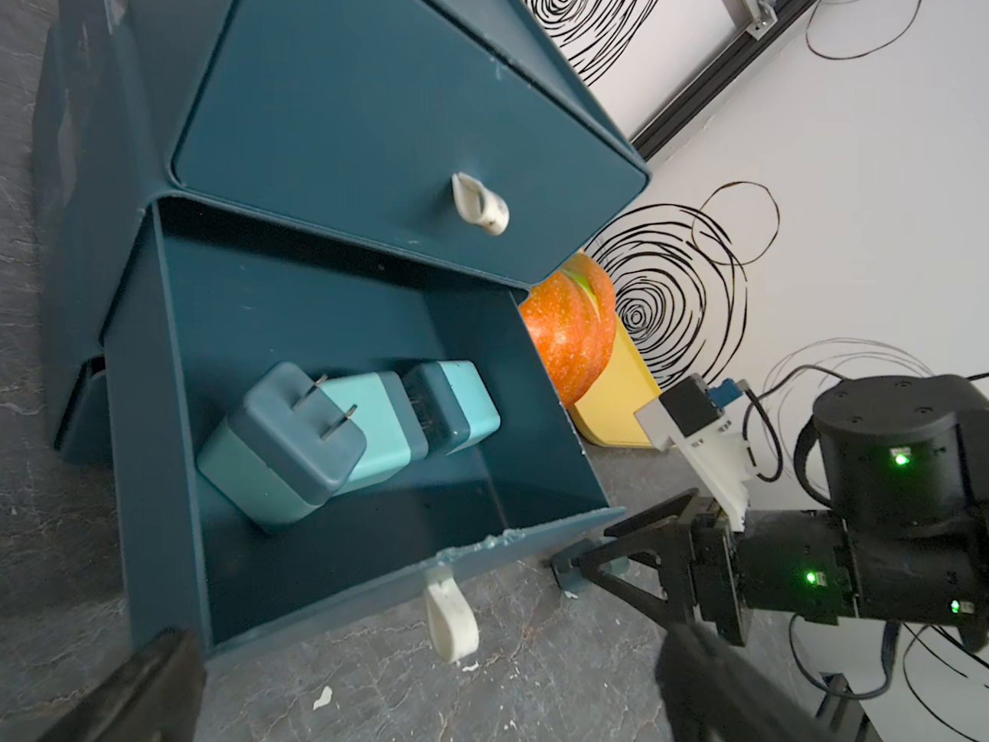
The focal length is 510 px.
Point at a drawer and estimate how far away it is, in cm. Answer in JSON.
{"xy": [243, 292], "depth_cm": 23.3}
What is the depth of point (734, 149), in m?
0.777
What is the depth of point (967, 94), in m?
0.599
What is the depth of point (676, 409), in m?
0.341
